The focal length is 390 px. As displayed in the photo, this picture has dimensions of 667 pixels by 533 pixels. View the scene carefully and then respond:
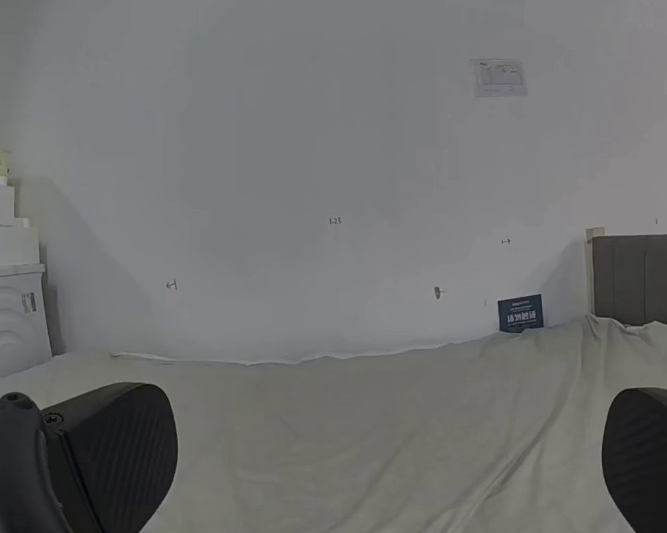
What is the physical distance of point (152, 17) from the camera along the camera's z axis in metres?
1.349

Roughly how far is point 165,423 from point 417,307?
1298 mm

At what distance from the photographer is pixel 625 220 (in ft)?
4.122

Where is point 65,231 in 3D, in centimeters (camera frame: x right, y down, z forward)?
(-118.1, -10.1, 144.4)

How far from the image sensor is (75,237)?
1.440 metres

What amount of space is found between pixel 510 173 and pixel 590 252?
43.0 centimetres

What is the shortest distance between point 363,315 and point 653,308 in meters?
0.941

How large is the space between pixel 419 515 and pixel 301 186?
111.1 centimetres

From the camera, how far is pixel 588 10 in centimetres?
119.0

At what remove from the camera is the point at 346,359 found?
1.206 meters

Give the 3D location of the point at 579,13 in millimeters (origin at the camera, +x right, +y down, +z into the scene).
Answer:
(1075, -1105, 1196)

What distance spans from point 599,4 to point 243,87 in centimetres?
166.1

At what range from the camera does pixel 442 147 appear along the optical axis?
1.300 meters

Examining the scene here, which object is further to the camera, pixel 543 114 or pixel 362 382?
pixel 543 114

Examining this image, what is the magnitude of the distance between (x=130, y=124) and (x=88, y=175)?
28.9 centimetres

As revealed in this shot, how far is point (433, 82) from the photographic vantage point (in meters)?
1.283

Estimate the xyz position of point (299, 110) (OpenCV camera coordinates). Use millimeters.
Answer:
(-137, -564, 1330)

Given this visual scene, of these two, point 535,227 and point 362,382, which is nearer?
point 362,382

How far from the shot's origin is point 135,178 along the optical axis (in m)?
1.400

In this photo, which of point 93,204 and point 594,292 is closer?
point 594,292

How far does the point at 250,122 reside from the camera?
4.417ft
